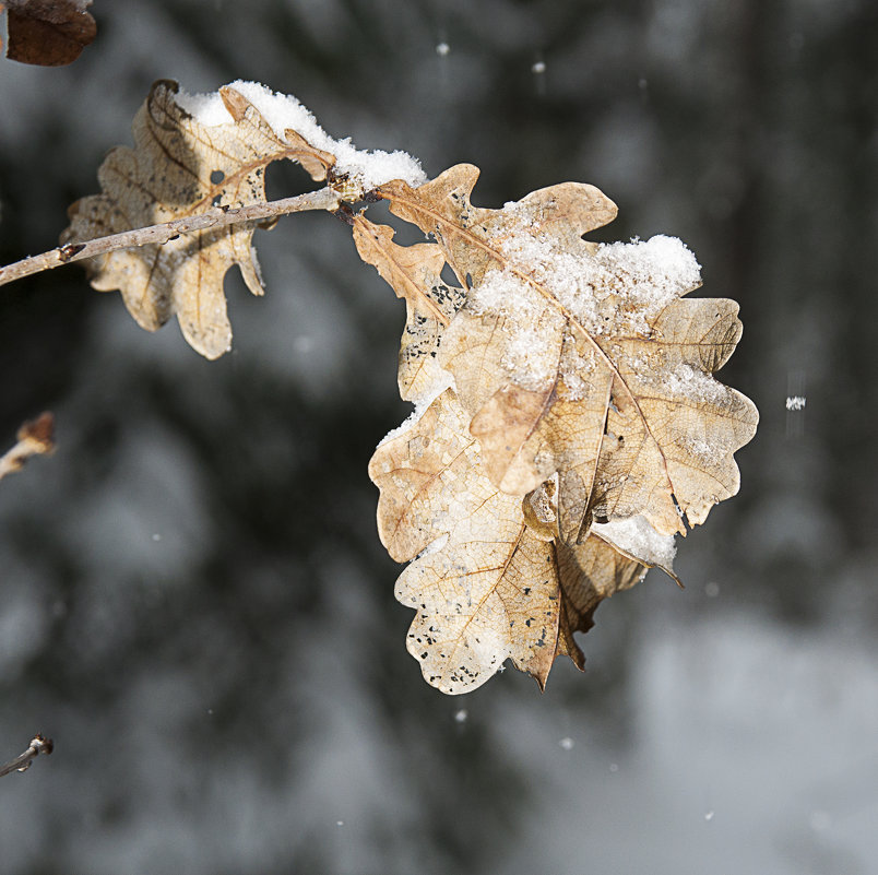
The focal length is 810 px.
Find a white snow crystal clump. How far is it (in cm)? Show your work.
Pixel: (310, 130)
Opposite edges: (179, 93), (426, 180)
Size in the image = sqrt((426 - 179)^2 + (180 - 93)^2) = 262 px
Real size: about 5.6 cm
Distance = focal length * real size / size in the image = 810 * 5.6 / 262 = 17.3 cm
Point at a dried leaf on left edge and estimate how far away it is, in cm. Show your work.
Pixel: (481, 560)
Opposite edges: (395, 436), (553, 661)
Size in the image = sqrt((553 - 395)^2 + (661 - 436)^2) = 275 px
Real size: about 5.6 cm
Distance = focal length * real size / size in the image = 810 * 5.6 / 275 = 16.5 cm
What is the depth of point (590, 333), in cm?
15.2
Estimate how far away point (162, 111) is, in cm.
18.0
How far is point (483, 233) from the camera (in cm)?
16.0
